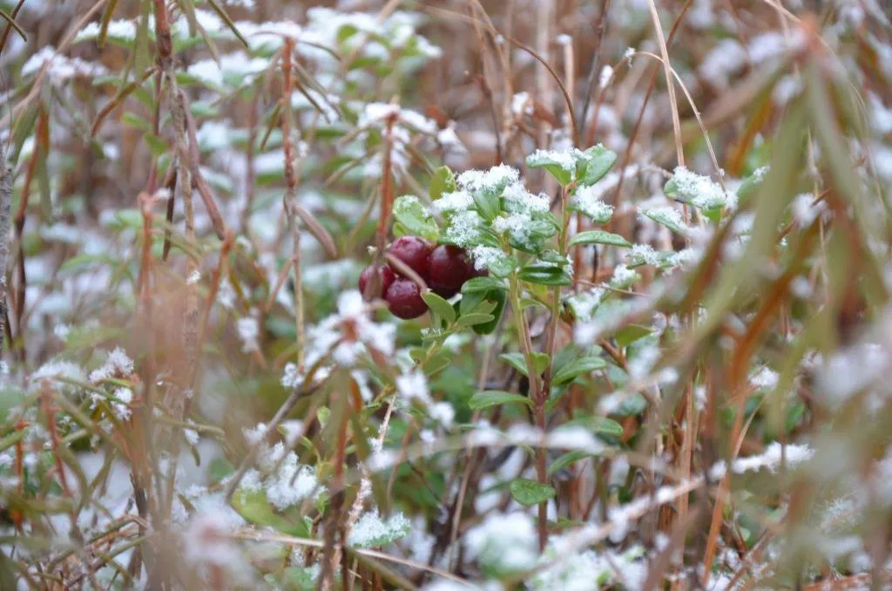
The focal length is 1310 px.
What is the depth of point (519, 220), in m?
0.243
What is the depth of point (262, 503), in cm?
24.2
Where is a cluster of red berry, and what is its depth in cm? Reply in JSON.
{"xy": [428, 268], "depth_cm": 25.7}
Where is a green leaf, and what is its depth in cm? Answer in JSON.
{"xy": [599, 238], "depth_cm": 24.8}
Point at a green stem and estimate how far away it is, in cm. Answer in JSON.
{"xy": [532, 394], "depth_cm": 25.7}
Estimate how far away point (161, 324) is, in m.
0.236
